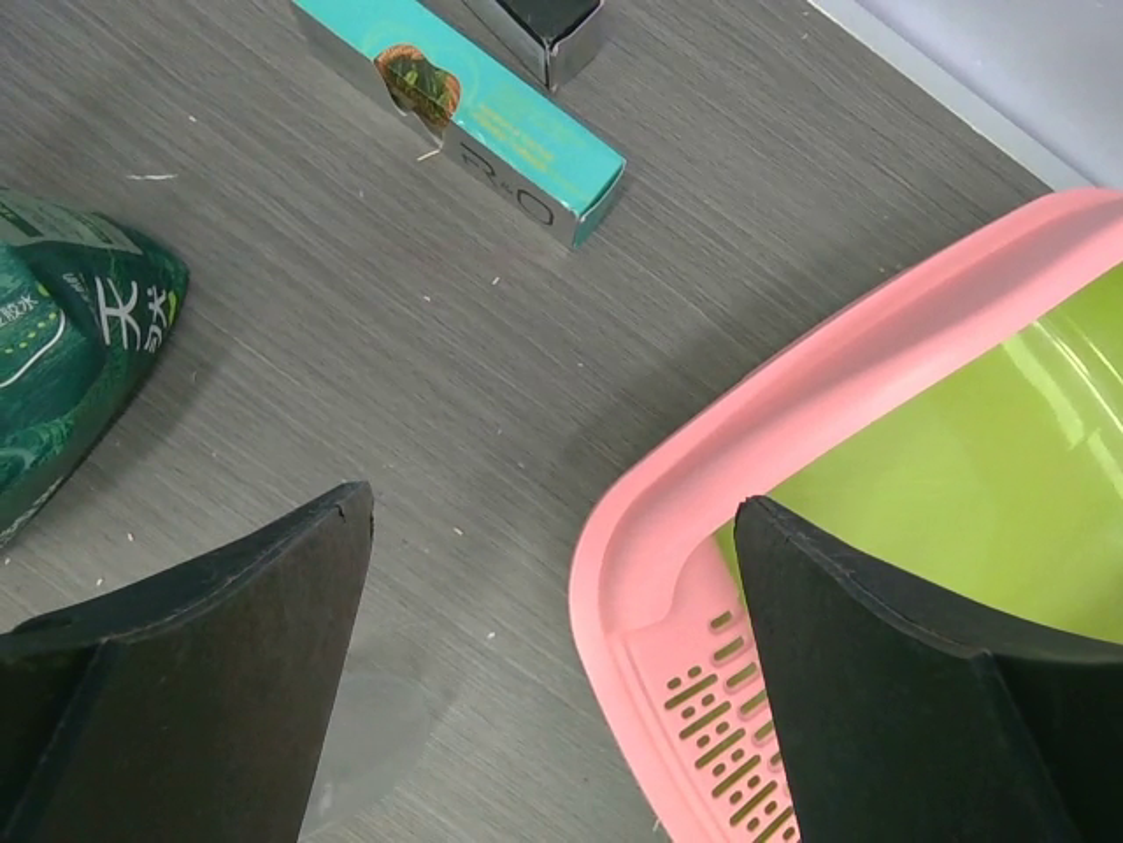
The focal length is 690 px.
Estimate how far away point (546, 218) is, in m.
0.37
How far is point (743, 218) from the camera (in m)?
0.40
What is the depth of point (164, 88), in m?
0.38
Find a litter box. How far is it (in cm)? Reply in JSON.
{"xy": [957, 396], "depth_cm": 39.6}
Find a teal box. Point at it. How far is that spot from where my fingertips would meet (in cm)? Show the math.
Where the fingertips would meet: at (551, 504), depth ≈ 14.9 cm
Teal box: at (392, 48), depth ≈ 34.3 cm
Forward = object depth − fingertip depth = 34.3 − 14.9 = 19.4 cm
Right of the fingertips ≈ -8.4 cm
Down from the fingertips ≈ -20.5 cm
Distance = √(forward² + right² + down²) = √(19.4² + (-8.4)² + (-20.5)²) = 29.4 cm
